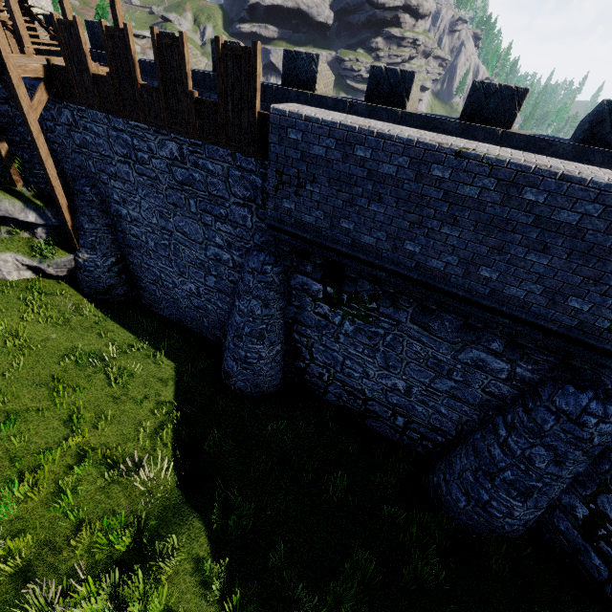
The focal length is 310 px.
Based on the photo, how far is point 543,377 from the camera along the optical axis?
6.88 meters

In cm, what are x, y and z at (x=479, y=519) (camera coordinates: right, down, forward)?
(434, 534, 764)

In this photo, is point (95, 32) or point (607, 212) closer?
point (607, 212)

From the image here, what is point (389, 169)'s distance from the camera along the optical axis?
5875 millimetres

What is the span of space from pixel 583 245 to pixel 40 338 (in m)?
15.2

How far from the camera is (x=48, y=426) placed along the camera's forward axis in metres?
8.44

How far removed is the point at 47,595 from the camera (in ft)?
18.5

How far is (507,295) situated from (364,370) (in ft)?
15.6

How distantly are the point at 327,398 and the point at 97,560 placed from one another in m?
7.39

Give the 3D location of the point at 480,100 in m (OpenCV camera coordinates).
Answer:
(4.56, -5.36, 8.00)

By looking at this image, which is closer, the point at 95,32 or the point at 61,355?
the point at 61,355

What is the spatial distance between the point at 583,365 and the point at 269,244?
7.77 metres

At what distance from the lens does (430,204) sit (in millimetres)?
5812

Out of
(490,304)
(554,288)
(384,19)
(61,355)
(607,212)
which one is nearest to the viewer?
(607,212)

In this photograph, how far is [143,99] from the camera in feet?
28.0

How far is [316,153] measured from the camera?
253 inches

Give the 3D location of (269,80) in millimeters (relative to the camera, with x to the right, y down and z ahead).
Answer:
(-9196, -56253, 76438)

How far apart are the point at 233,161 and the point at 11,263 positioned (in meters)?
11.1

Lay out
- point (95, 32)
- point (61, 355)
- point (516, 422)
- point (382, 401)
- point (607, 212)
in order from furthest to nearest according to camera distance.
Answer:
1. point (95, 32)
2. point (61, 355)
3. point (382, 401)
4. point (516, 422)
5. point (607, 212)

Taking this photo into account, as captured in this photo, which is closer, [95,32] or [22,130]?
[22,130]

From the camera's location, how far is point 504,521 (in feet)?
24.2

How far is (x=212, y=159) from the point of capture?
27.7ft

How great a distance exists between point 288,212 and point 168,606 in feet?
27.3
